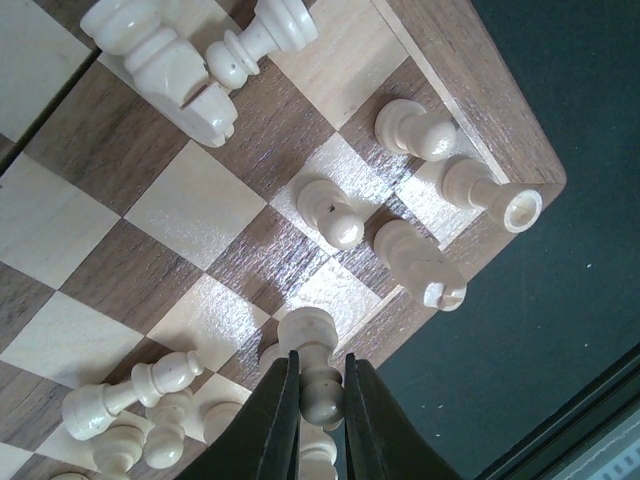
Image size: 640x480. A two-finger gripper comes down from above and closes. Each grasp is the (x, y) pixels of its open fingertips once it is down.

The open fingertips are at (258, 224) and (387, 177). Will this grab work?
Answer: Yes

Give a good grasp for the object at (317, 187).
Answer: [[278, 252], [371, 157]]

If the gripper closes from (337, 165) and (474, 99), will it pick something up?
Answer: Yes

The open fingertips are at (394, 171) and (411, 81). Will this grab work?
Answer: Yes

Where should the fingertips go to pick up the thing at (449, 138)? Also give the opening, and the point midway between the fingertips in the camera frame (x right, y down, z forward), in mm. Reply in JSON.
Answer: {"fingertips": [[381, 183], [428, 63]], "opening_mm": 36, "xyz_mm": [24, -34, 116]}

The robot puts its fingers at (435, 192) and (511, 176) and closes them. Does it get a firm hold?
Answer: Yes

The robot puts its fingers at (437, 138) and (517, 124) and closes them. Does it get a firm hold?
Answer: No

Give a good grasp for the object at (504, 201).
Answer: [[439, 214], [506, 157]]

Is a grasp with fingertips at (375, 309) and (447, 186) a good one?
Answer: Yes

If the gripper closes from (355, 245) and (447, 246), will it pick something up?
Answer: Yes

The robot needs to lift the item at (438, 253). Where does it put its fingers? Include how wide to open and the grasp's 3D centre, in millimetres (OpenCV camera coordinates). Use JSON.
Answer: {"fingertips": [[362, 288], [445, 205]], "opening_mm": 39, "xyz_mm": [27, 2, 131]}

